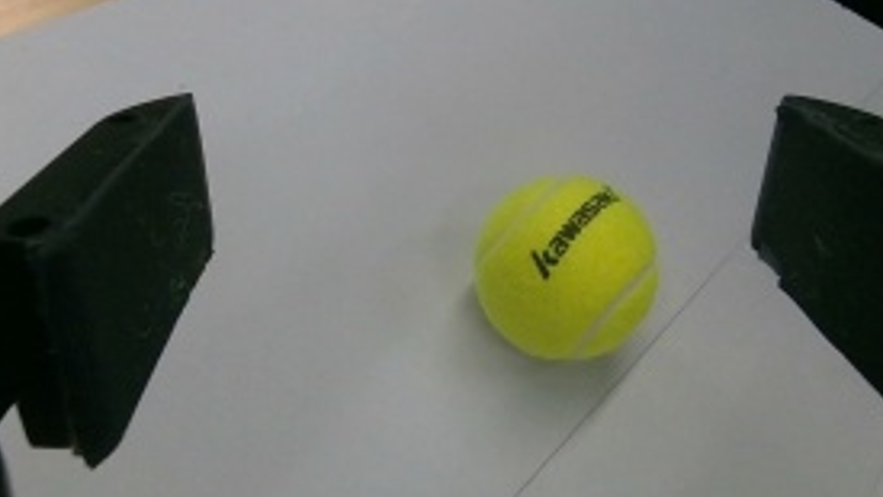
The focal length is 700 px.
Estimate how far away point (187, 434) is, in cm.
22.5
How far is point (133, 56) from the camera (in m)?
0.33
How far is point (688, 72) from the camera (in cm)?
40.5
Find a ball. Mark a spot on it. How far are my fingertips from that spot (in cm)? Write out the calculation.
Where the fingertips would meet: at (470, 165), depth ≈ 10.8 cm
Ball: at (563, 270), depth ≈ 22.2 cm
Ahead = object depth − fingertip depth = 22.2 − 10.8 = 11.4 cm
Right of the fingertips ≈ 3.5 cm
Down from the fingertips ≈ 2.9 cm
Total distance = √(ahead² + right² + down²) = √(11.4² + 3.5² + 2.9²) = 12.3 cm
